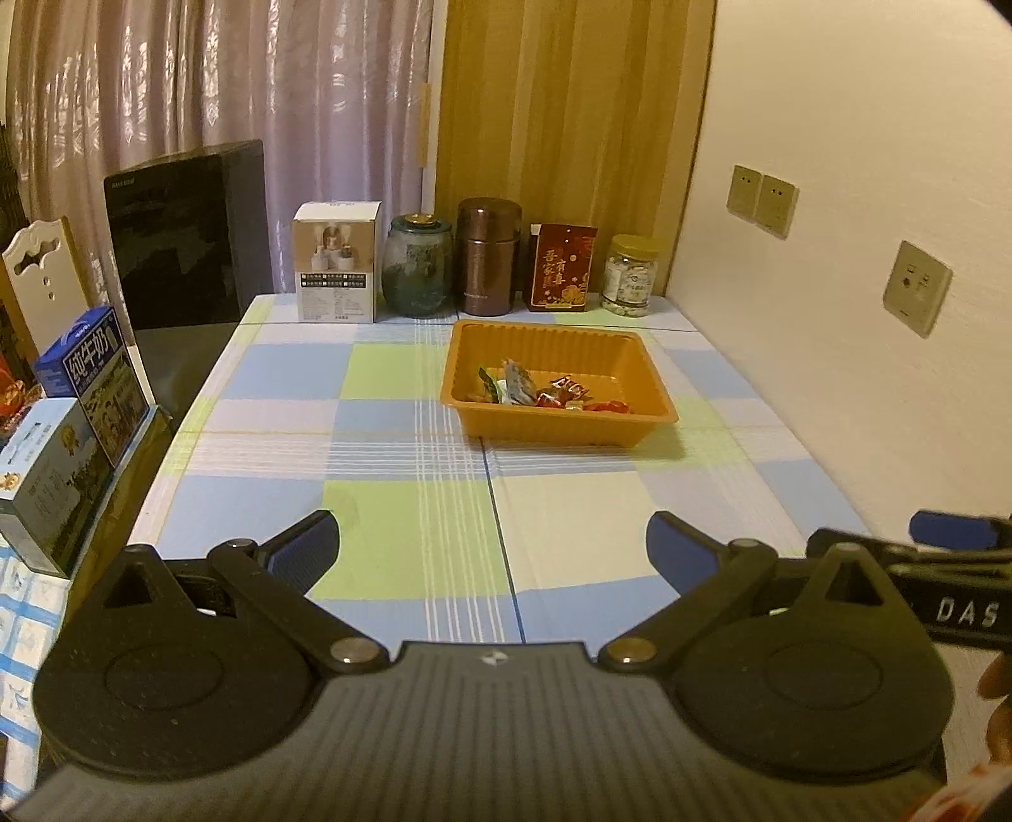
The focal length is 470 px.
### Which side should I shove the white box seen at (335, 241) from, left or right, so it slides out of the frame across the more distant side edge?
left

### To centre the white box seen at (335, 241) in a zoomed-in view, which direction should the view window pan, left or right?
left

